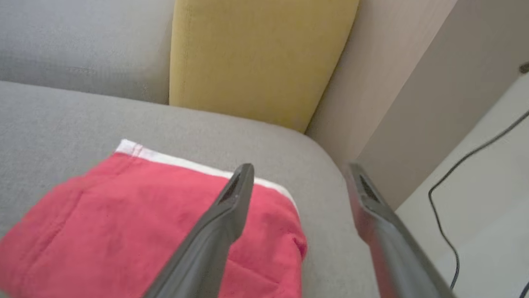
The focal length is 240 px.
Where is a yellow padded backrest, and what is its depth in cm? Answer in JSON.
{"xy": [263, 31], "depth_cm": 39.5}
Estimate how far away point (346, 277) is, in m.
0.248
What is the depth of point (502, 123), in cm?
43.7
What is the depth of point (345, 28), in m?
0.447
